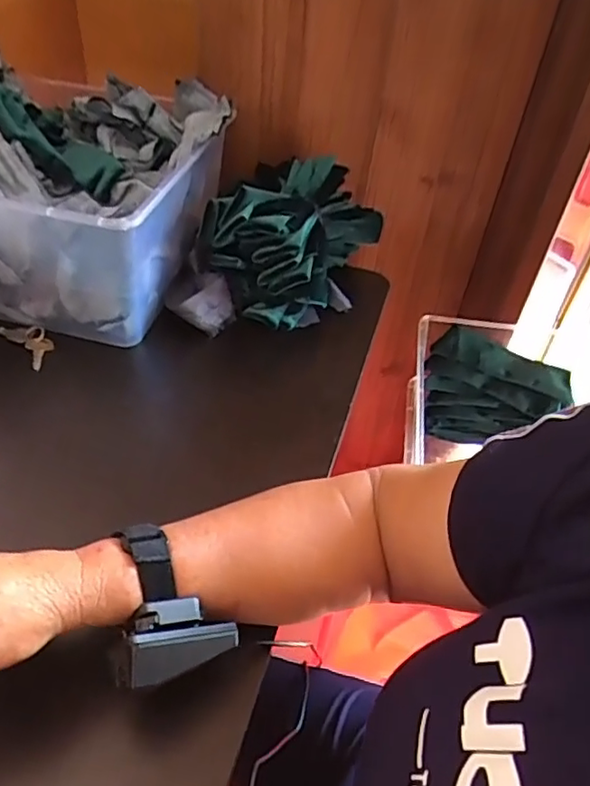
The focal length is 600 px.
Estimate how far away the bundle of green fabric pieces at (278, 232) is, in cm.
65.5
